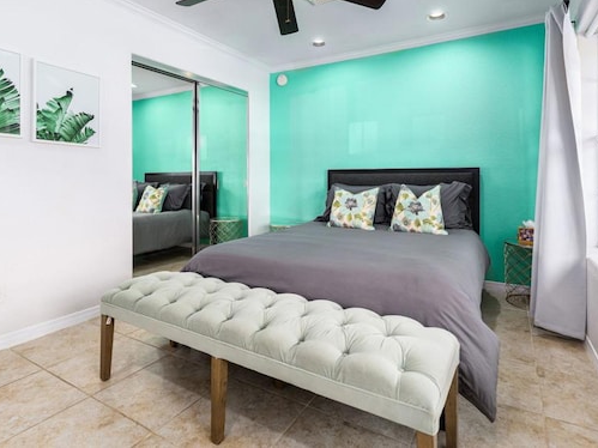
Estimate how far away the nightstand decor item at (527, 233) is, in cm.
300.7
